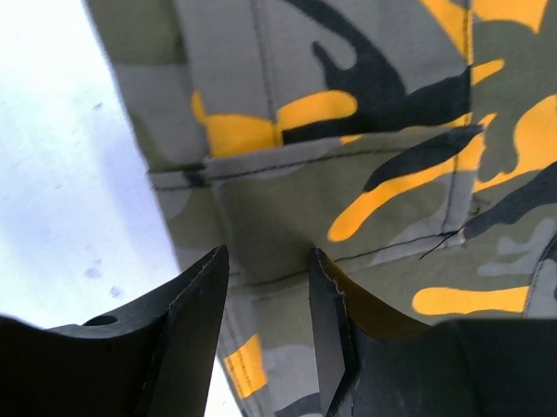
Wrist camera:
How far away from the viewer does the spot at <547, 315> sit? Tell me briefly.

Around 199 millimetres.

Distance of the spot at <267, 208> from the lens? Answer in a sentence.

It's 158 millimetres away.

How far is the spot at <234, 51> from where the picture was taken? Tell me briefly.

135 millimetres from the camera.

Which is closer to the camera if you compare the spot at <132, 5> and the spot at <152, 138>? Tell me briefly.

Looks like the spot at <132, 5>.

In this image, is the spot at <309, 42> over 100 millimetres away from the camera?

Yes

